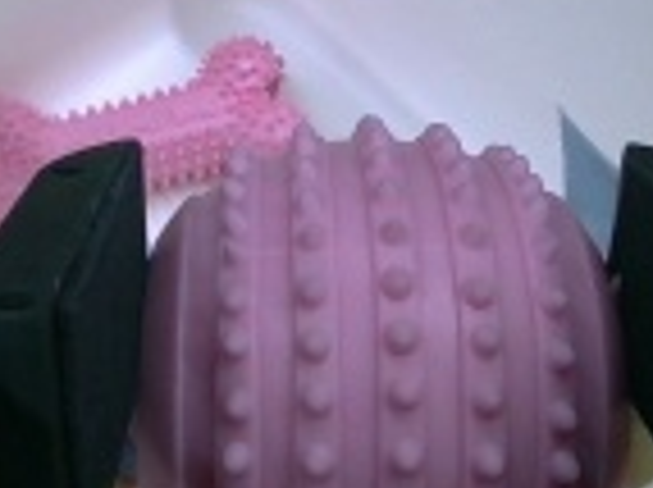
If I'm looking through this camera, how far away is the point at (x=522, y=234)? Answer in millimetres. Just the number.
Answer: 89
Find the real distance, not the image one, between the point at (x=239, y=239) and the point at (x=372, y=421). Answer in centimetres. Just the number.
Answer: 1.9
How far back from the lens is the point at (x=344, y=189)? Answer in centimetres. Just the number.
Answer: 9.2
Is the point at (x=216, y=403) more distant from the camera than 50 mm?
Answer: yes
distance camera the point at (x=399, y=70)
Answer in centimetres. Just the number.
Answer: 35.5
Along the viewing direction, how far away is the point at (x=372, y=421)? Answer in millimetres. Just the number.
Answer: 82
